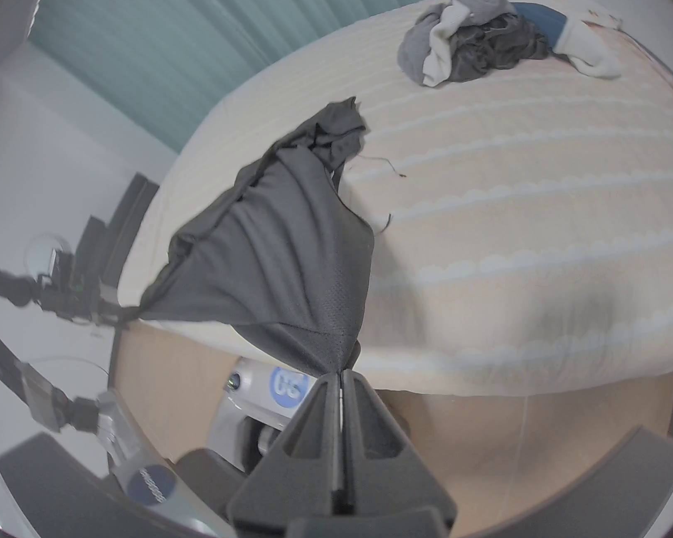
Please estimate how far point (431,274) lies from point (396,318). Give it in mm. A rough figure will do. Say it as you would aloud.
fifty-two millimetres
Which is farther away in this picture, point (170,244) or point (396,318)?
point (170,244)
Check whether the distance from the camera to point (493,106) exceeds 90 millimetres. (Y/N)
Y
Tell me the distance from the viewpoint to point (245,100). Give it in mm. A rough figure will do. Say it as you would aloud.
seven hundred seventy-five millimetres
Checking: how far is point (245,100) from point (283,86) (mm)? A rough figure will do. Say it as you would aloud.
three hundred fifteen millimetres
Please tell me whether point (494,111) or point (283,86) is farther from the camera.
point (283,86)
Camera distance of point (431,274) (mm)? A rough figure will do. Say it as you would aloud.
one hundred ninety-two millimetres
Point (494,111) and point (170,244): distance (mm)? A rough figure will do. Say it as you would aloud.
six hundred seventy millimetres
